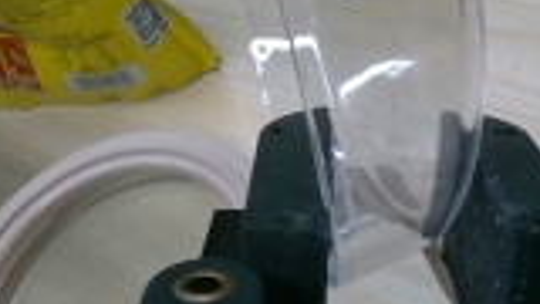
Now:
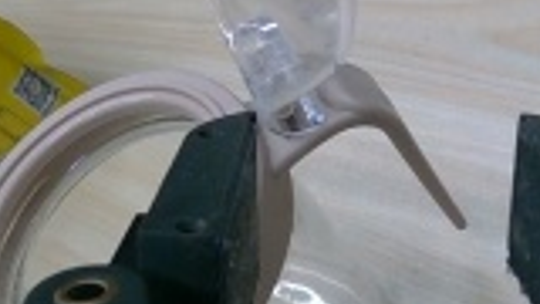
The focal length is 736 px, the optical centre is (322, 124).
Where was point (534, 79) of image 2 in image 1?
out of view
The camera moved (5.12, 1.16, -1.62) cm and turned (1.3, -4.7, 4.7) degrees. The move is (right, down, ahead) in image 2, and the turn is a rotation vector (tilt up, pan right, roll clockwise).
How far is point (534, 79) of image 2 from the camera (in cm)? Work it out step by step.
Match in image 1: out of view, so can't triangulate
Estimated depth ≈ 25.0 cm
